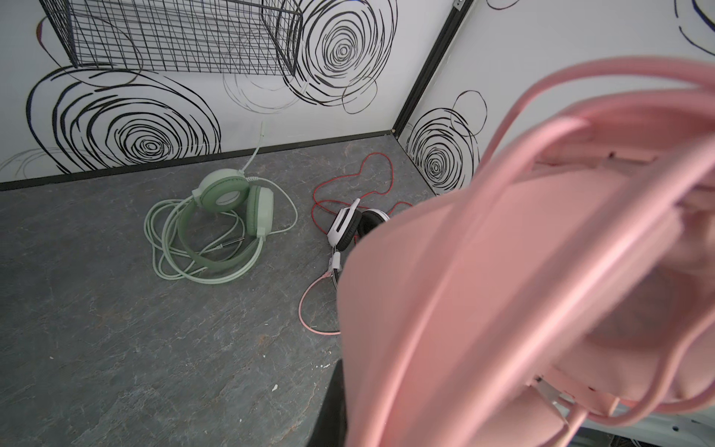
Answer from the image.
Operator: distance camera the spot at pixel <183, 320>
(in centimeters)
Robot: 45.3 cm.
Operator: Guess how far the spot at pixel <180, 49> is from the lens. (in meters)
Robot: Roughly 0.473 m.
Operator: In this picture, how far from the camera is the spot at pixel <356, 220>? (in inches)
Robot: Roughly 21.9 in from the viewpoint.
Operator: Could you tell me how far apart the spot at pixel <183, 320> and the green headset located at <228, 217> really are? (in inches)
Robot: I'd say 8.5 in.
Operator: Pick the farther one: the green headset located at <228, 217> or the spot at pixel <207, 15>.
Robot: That would be the green headset located at <228, 217>.
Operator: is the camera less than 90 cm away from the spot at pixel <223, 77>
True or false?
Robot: true
